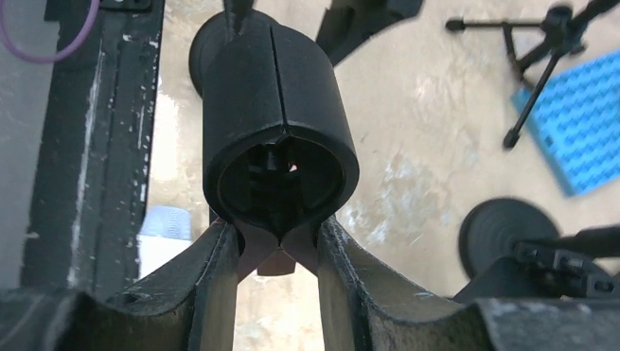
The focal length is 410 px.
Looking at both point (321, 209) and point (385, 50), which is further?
point (385, 50)

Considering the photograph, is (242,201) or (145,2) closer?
(242,201)

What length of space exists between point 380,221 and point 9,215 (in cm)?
37.2

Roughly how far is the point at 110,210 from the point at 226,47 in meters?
0.328

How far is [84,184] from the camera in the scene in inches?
15.75

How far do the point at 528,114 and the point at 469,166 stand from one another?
88 millimetres

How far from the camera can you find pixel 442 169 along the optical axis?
45.6cm

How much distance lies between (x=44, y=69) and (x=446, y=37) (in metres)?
0.455

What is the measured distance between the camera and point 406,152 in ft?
1.496

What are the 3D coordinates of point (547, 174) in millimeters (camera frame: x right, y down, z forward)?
(261, -1, 470)

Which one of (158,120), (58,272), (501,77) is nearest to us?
(58,272)

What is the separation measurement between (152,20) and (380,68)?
0.870 feet

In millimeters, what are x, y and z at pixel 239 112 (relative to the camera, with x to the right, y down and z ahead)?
(-19, -17, 110)

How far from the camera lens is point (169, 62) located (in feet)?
1.463

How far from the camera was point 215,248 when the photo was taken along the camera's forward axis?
0.107m

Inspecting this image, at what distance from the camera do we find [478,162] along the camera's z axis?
18.23 inches

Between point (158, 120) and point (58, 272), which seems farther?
point (158, 120)

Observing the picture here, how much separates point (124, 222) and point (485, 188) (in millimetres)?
381

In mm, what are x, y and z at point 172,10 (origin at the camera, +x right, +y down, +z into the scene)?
(-158, -190, 460)

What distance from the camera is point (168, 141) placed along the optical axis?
427 millimetres

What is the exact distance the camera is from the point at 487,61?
493 mm

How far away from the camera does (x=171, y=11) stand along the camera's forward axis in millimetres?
460

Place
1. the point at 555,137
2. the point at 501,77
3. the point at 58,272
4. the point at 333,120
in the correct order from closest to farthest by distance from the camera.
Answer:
the point at 333,120 < the point at 58,272 < the point at 555,137 < the point at 501,77
